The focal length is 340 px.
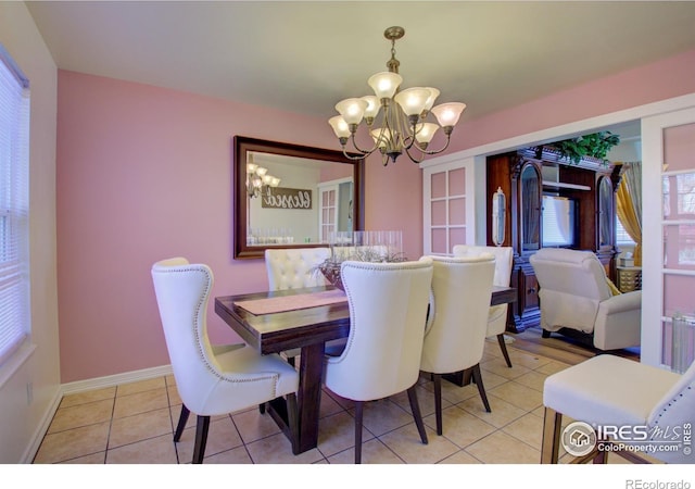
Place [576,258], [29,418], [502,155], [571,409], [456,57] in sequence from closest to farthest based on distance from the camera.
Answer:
[571,409], [29,418], [456,57], [576,258], [502,155]

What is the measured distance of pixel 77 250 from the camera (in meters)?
2.53

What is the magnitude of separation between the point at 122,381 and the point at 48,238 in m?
1.22

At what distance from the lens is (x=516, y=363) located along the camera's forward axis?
301cm

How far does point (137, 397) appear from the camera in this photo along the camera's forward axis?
8.07 ft

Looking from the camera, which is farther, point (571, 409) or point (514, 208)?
point (514, 208)

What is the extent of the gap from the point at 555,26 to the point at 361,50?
1.18 m

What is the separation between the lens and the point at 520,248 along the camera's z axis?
3994 mm

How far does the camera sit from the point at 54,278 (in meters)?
2.41

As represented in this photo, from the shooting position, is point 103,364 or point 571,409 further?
point 103,364

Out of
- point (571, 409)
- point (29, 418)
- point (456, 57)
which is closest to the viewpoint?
point (571, 409)

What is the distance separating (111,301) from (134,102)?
1.58m

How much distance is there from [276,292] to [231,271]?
889 mm

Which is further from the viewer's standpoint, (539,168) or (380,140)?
(539,168)

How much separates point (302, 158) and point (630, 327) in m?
3.52

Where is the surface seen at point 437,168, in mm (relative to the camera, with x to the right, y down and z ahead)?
(1091, -919, 4133)

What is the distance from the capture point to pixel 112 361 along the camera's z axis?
266cm

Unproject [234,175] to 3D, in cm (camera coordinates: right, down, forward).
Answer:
(-103, -63, 309)

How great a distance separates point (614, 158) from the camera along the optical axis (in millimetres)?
5613

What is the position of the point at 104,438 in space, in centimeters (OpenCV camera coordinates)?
(-139, 111, 194)

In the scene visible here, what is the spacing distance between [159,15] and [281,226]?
188cm

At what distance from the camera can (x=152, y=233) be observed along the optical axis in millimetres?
2777

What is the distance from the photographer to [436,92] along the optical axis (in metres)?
2.03
